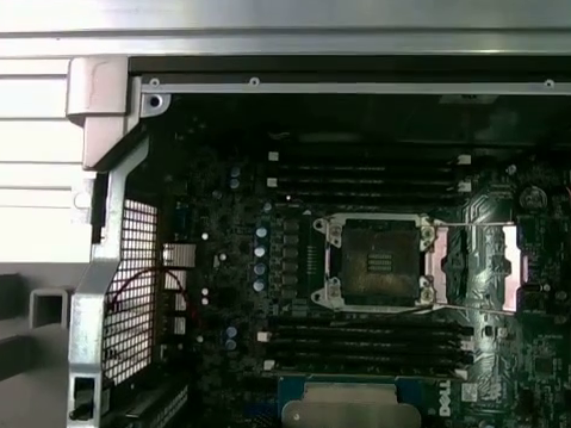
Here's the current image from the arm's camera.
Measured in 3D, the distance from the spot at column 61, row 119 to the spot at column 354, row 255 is 0.276 m.
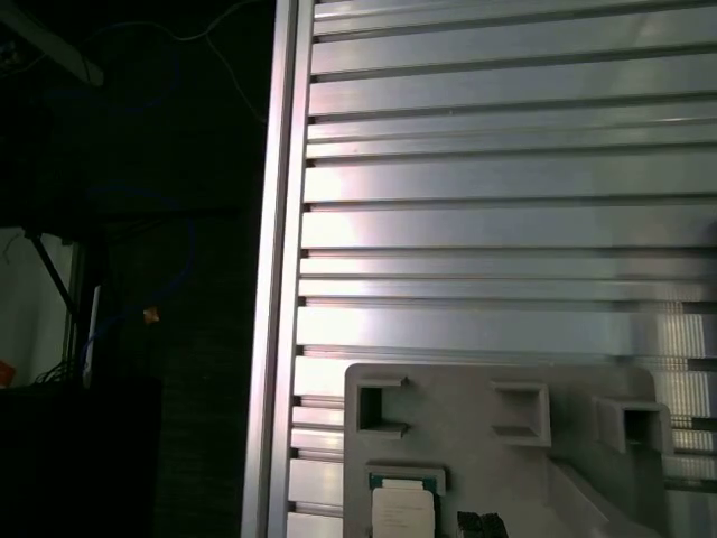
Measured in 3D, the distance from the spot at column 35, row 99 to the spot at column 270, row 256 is 1.521 m.
